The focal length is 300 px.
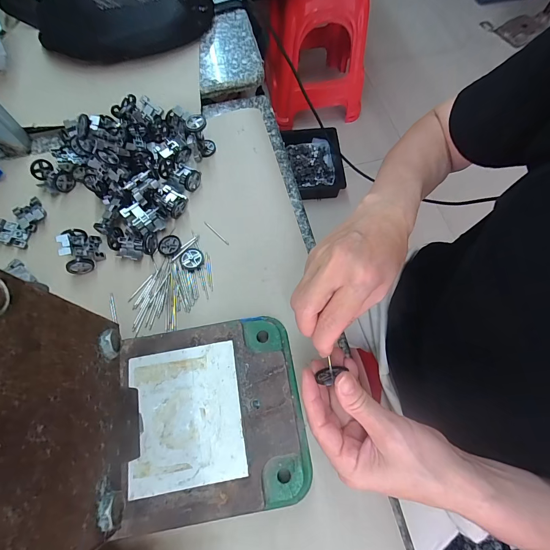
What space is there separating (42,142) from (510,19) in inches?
84.54

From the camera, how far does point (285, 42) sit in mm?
1073

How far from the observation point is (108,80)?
1.499ft

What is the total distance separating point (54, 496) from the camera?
8.1 centimetres

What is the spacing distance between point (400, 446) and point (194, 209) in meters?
0.33

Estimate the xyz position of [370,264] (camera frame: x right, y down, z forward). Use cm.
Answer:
(6.6, -0.7, 21.0)

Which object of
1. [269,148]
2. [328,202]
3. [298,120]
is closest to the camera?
[269,148]

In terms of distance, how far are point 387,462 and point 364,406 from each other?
3.7 cm

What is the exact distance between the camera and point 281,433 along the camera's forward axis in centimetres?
25.6

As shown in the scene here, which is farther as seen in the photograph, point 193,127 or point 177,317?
point 193,127

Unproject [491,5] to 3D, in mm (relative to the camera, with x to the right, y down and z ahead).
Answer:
(1139, -1414, 1593)

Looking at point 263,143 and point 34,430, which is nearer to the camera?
point 34,430

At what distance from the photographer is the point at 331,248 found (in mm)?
224

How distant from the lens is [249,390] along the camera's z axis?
0.885ft

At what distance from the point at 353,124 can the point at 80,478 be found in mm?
1530

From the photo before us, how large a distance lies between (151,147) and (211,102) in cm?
12.4

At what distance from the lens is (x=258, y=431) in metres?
0.26

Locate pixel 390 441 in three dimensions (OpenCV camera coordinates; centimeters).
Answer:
(7.9, 11.4, 20.8)

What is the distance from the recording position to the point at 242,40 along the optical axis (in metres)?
0.48

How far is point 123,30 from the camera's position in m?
0.46

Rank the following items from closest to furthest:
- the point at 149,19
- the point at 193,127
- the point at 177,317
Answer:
the point at 177,317 < the point at 193,127 < the point at 149,19

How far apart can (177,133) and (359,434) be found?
0.43m

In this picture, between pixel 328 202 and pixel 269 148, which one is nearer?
pixel 269 148
